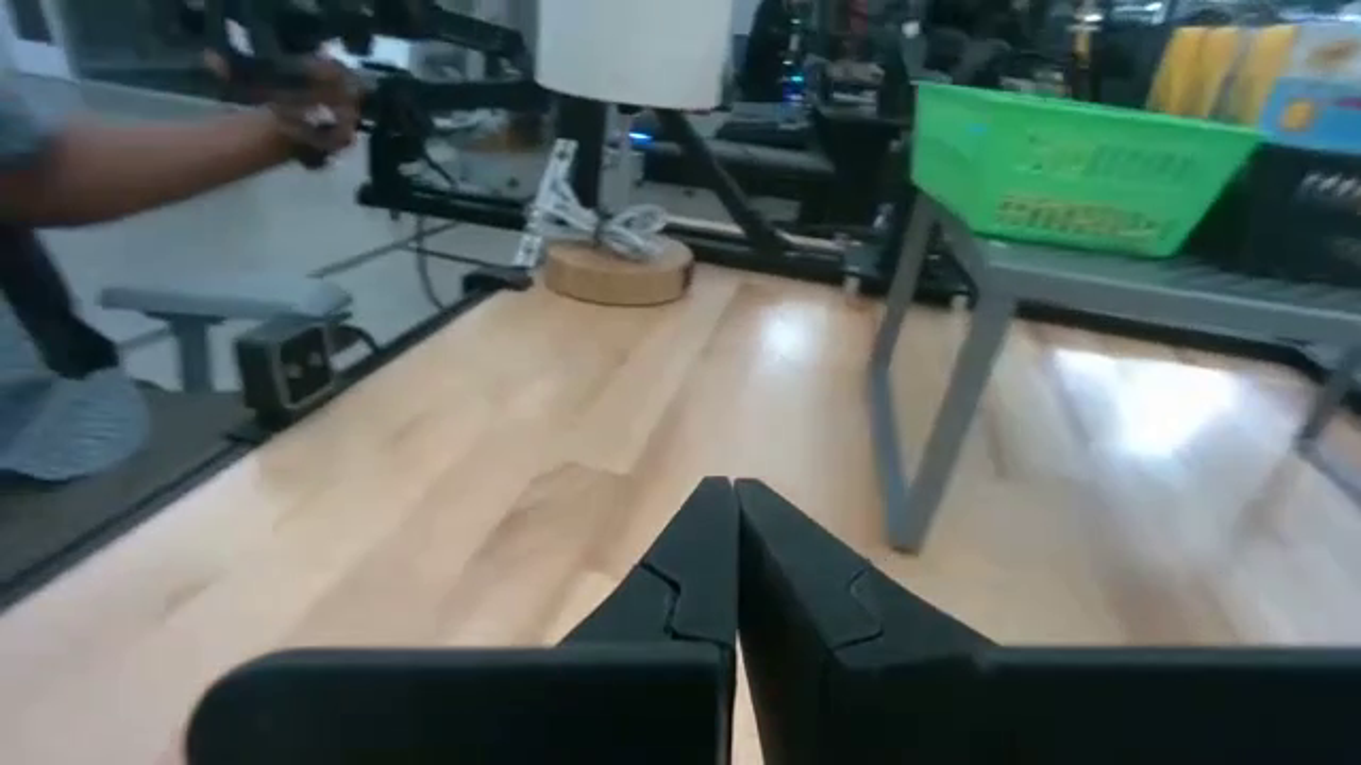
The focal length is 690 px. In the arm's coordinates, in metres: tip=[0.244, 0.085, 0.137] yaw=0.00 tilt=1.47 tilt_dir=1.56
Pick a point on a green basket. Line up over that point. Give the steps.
Green basket: pixel (1055, 171)
Going straight down, the gripper lands: below the picture
Error right in the picture ≈ 0.145 m
Error up in the picture ≈ 0.212 m
Picture right, in the arm's axes = (cos(yaw), sin(yaw)) = (cos(0.00), sin(0.00)) = (1.000, 0.000)
Picture up, in the arm's axes = (-sin(yaw), cos(yaw)) = (0.000, 1.000)
Move = error right * picture right + error up * picture up = 0.145 * (1.000, 0.000) + 0.212 * (0.000, 1.000) = (0.145, 0.212) m
Target = tip + move = (0.244, 0.085) + (0.145, 0.212) = (0.389, 0.297) m
Distance to move = sqrt(0.145^2 + 0.212^2) = 0.257 m
Lined up before moving (within 0.02 m)? 0.257 >= 0.02, so no
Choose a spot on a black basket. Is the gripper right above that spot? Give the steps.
Black basket: pixel (1279, 232)
Going straight down, the gripper lands: below the picture
Error right in the picture ≈ 0.241 m
Error up in the picture ≈ 0.199 m
Picture right, in the arm's axes = (cos(yaw), sin(yaw)) = (cos(0.00), sin(0.00)) = (1.000, 0.000)
Picture up, in the arm's axes = (-sin(yaw), cos(yaw)) = (0.000, 1.000)
Move = error right * picture right + error up * picture up = 0.241 * (1.000, 0.000) + 0.199 * (0.000, 1.000) = (0.241, 0.199) m
Target = tip + move = (0.244, 0.085) + (0.241, 0.199) = (0.485, 0.284) m
Distance to move = sqrt(0.241^2 + 0.199^2) = 0.313 m
Lined up (within 0.02 m)? 0.313 >= 0.02, so no
